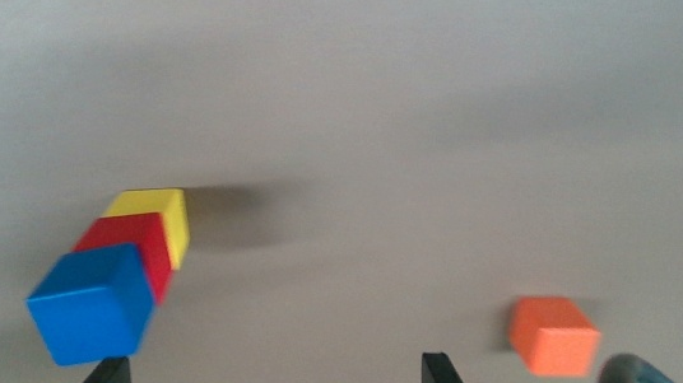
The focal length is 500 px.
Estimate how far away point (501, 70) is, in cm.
37.7
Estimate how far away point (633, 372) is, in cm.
12.8
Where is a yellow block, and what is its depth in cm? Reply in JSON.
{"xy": [166, 202], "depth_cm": 37.6}
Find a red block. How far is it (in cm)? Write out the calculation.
Position in the image: (143, 230)
Opposite edges: (96, 220), (170, 266)
Apparent span = √((170 − 96)² + (266 − 220)²) = 87 px
Real span ≈ 6.1 cm
Depth = focal length × real span ÷ apparent span = 500 × 6.1 ÷ 87 = 35.1 cm
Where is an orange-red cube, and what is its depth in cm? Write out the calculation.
Position in the image: (553, 336)
Opposite edges: (510, 336), (600, 336)
Apparent span = 600 − 510 = 90 px
Real span ≈ 7.5 cm
Depth = focal length × real span ÷ apparent span = 500 × 7.5 ÷ 90 = 41.7 cm
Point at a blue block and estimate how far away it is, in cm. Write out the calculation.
Position in the image: (92, 304)
Opposite edges: (32, 316), (151, 294)
Apparent span = √((151 − 32)² + (316 − 294)²) = 121 px
Real span ≈ 6.7 cm
Depth = focal length × real span ÷ apparent span = 500 × 6.7 ÷ 121 = 27.7 cm
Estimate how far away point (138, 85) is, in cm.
36.9
